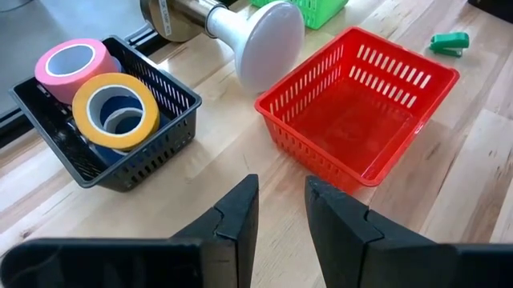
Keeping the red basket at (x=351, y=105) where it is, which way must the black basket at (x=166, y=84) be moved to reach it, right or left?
right
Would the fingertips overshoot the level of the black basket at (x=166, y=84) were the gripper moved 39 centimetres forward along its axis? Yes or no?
yes
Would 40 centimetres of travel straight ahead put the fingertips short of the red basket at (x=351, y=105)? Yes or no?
no
